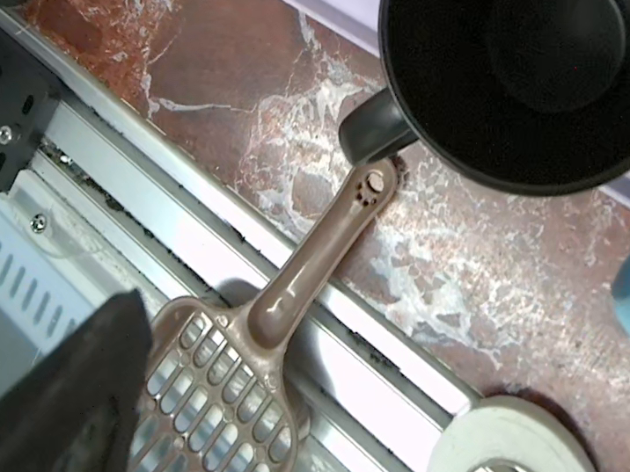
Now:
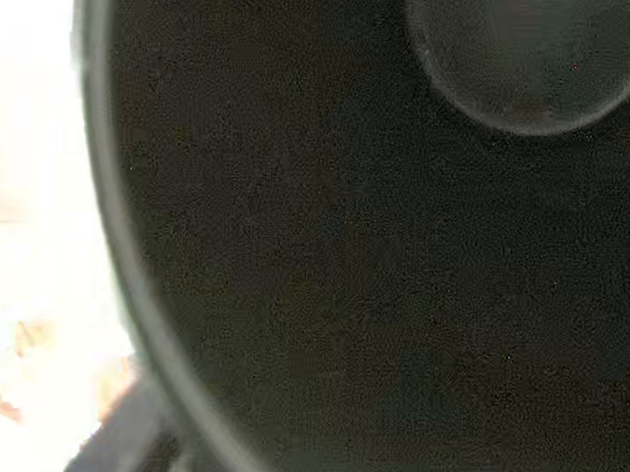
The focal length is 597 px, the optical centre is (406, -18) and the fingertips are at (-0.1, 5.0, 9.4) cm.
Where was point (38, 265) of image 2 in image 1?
[277, 119]
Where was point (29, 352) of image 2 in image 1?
[264, 164]
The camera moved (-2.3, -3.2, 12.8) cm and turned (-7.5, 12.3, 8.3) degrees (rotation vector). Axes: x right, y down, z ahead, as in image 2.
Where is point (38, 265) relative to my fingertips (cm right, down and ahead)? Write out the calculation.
Same point in image 1: (277, 119)
Lens distortion: small
Without the rotation = (277, 119) rotated by (7.5, -12.3, -8.3) degrees = (157, 73)
Parallax in y = 73 - 265 = -192 px
Pixels from centre = 73 - (-18) = 91 px
Depth = (focal length × move down - pixels from centre × move ahead) / parallax = (597 × (-3.2) - 91 × 12.8) / (-192) = (-1910.4 - 1164.8) / (-192) = -3075.2 / (-192) = 16.0 cm
Right of the camera ≈ -9.9 cm
Down from the camera ≈ 7.1 cm
From the fingertips = (right, down, depth) - fingertips = (-9.9, 7.1, 16.0) - (-0.1, 5.0, 9.4) = (-9.8, 2.1, 6.6) cm
Is that point where the fingertips would close? no
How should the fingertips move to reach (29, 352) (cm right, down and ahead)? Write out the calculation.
Same point in image 1: (264, 164)
Lens distortion: small
Without the rotation = (264, 164) rotated by (7.5, -12.3, -8.3) degrees = (151, 120)
Parallax in y = 120 - 352 = -232 px
Pixels from centre = 120 - (-18) = 138 px
Depth = (focal length × move down - pixels from centre × move ahead) / parallax = (597 × (-3.2) - 138 × 12.8) / (-232) = (-1910.4 - 1766.4) / (-232) = -3676.8 / (-232) = 15.8 cm
Right of the camera ≈ -10.0 cm
Down from the camera ≈ 9.2 cm
From the fingertips = (right, down, depth) - fingertips = (-10.0, 9.2, 15.8) - (-0.1, 5.0, 9.4) = (-9.9, 4.2, 6.4) cm
Is that point where the fingertips would close? no
